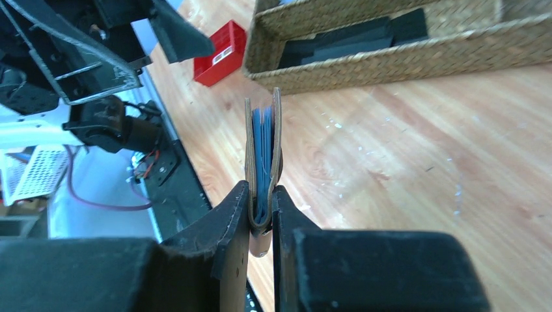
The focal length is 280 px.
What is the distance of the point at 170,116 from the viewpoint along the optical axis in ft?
1.794

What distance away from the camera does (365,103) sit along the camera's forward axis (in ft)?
0.995

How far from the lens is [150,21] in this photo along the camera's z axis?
294mm

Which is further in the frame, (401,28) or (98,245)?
(401,28)

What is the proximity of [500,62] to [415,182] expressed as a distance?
11.7 cm

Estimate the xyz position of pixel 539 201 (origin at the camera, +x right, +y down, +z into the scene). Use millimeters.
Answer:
(196, 35, 204)

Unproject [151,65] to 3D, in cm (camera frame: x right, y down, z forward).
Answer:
(-28.3, -20.9, 64.9)

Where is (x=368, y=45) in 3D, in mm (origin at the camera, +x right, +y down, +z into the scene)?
(104, -118, 302)

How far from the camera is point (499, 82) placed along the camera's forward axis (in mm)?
233

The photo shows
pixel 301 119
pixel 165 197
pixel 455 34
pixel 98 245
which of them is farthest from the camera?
pixel 165 197

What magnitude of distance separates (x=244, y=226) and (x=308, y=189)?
0.714 feet

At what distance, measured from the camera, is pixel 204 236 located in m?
0.077

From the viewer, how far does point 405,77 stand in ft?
0.884

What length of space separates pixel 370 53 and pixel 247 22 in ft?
0.929

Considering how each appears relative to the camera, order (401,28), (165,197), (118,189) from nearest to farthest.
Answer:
(401,28)
(165,197)
(118,189)

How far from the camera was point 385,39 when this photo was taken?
0.294m

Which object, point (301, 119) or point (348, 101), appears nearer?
point (348, 101)

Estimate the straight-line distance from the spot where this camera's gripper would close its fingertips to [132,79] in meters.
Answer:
0.142

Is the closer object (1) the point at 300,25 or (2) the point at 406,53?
(2) the point at 406,53

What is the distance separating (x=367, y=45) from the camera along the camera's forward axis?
0.992ft

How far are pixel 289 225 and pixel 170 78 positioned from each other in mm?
568

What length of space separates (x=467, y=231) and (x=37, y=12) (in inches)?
14.74

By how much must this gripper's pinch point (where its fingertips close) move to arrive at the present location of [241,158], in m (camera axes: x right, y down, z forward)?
(-0.040, -0.012, 0.253)

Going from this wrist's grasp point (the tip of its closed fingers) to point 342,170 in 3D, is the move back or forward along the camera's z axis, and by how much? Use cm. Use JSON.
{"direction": "forward", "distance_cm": 15.4}

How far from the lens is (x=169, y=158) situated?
1.648 feet

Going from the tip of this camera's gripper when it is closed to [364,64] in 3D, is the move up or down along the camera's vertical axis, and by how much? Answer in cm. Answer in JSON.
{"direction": "up", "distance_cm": 10.3}

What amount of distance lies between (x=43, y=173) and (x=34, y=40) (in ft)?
2.531
